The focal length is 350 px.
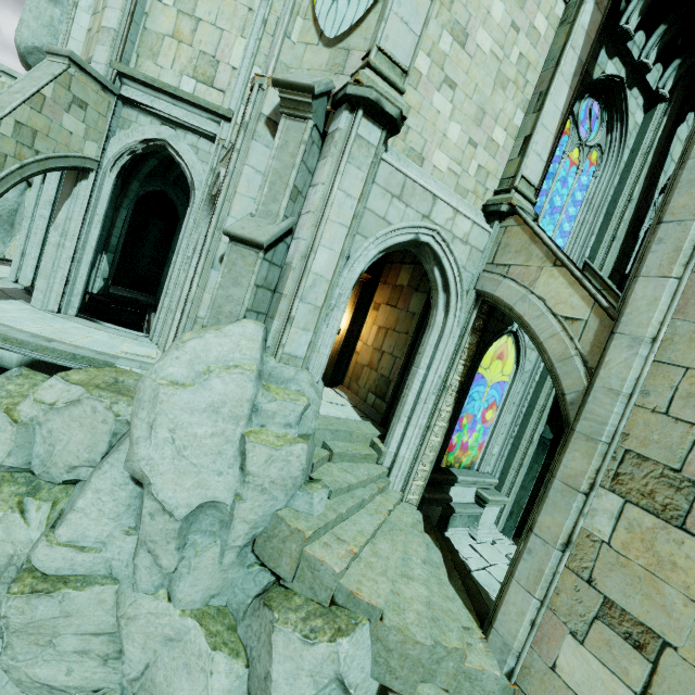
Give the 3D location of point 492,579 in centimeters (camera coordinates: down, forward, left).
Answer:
(557, 835, -348)

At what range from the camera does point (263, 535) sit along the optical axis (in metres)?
5.64

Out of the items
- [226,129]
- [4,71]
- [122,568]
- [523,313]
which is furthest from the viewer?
[4,71]

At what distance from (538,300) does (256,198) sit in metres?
5.61

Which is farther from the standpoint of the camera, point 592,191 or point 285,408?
point 592,191

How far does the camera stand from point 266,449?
5227 mm

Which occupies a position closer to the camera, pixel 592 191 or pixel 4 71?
pixel 592 191

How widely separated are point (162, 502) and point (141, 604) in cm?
206

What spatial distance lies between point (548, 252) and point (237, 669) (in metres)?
8.82

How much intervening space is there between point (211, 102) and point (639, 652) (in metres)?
14.2

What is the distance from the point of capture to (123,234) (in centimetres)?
1633

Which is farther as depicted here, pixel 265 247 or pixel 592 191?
pixel 592 191

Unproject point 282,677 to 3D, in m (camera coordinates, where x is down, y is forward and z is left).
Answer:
(4.41, 4.64, 0.86)

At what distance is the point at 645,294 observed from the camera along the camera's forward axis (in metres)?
5.21

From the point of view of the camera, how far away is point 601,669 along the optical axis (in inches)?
183

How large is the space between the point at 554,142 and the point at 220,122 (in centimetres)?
884

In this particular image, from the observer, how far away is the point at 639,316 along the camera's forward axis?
5.21 meters

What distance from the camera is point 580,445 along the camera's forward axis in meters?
5.43

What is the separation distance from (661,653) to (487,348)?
629 centimetres

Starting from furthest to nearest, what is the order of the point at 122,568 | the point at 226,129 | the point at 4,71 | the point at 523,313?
the point at 4,71, the point at 226,129, the point at 523,313, the point at 122,568

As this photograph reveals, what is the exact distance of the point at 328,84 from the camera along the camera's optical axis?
583 centimetres

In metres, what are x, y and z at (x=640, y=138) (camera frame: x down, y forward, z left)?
(-5.97, 9.93, -8.36)

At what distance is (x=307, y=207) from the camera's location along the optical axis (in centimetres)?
604
